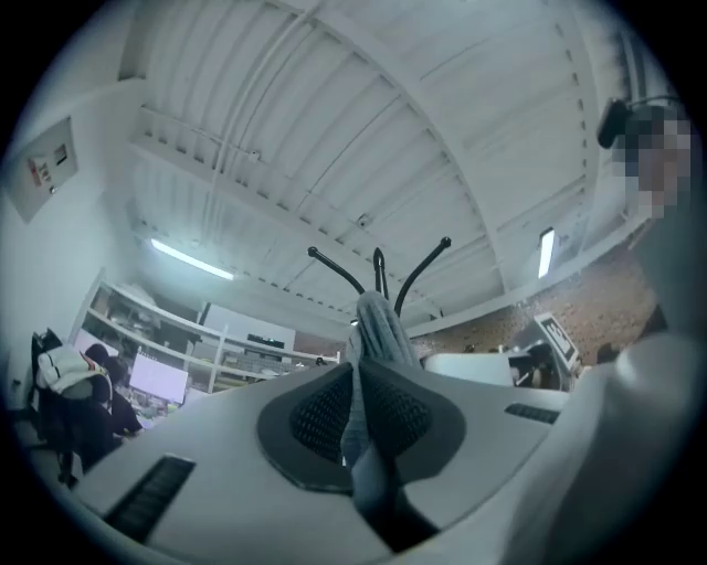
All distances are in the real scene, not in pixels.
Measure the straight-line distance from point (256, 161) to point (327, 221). About 0.87 m apart.
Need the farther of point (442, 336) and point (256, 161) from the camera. My answer is point (442, 336).
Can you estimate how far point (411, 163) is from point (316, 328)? approx 3.31 m
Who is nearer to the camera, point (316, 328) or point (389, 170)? Point (389, 170) sits closer.
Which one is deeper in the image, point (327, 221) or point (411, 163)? It would be point (327, 221).
